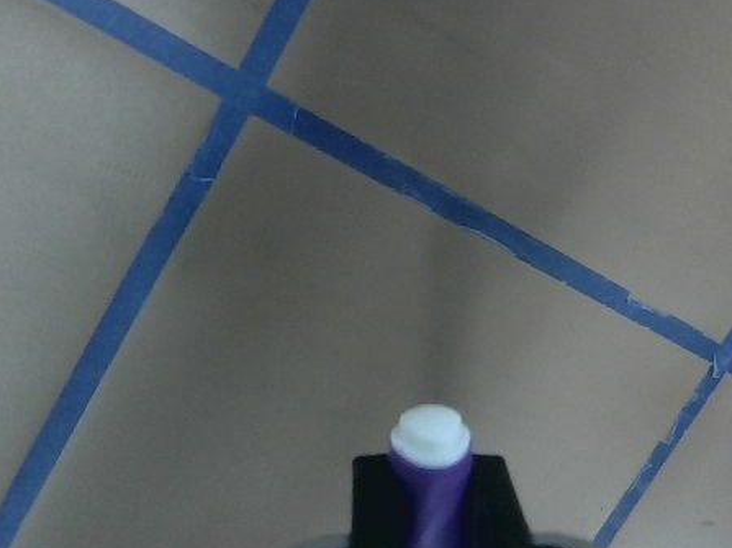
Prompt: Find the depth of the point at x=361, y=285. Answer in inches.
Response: The point at x=361, y=285 sits about 11.0 in away.

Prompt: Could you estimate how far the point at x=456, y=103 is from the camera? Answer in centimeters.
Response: Depth: 26.4 cm.

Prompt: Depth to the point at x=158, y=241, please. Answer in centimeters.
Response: Maybe 25.3 cm.

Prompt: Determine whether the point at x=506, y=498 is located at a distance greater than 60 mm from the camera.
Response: Yep

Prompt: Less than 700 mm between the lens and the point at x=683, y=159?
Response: Yep

